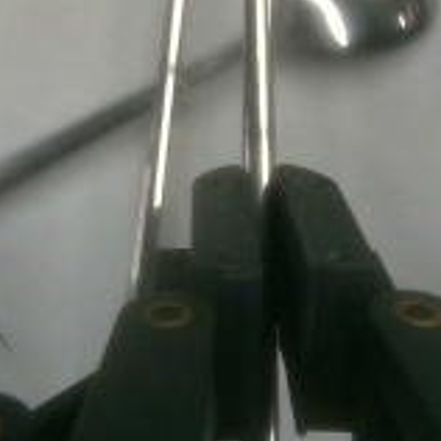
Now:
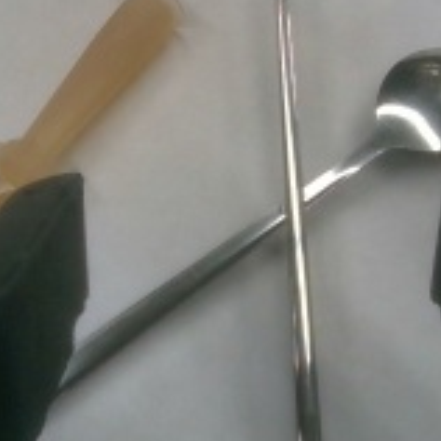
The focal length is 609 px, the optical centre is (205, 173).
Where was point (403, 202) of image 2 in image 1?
[291, 97]
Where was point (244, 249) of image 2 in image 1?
[110, 126]
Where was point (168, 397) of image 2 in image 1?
[11, 266]
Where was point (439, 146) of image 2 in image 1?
[343, 42]
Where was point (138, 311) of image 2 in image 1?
out of view
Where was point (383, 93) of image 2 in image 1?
out of view
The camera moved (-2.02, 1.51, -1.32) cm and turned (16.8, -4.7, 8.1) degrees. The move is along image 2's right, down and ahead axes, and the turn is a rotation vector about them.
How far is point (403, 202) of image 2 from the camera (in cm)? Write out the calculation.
Match in image 1: (291, 97)
Lens distortion: small
Corrected for the turn = (291, 97) rotated by (-16.8, 4.7, -8.1) degrees = (344, 261)
Disparity in x = 344 − 403 = -59 px
Pixels from centre = 344 − 205 = 139 px
Depth = (focal length × move right − pixels from centre × move ahead) ÷ disparity = (609 × (-2.02) − 139 × (-1.32)) ÷ (-59) = (-1230.18 − (-183.48)) ÷ (-59) = -1046.7 ÷ (-59) = 17.7 cm
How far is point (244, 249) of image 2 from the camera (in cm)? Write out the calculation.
Match in image 1: (110, 126)
Lens distortion: small
Corrected for the turn = (110, 126) rotated by (-16.8, 4.7, -8.1) degrees = (166, 317)
Disparity in x = 166 − 244 = -78 px
Pixels from centre = 166 − 205 = -39 px
Depth = (focal length × move right − pixels from centre × move ahead) ÷ disparity = (609 × (-2.02) − (-39) × (-1.32)) ÷ (-78) = (-1230.18 − 51.48) ÷ (-78) = -1281.66 ÷ (-78) = 16.4 cm
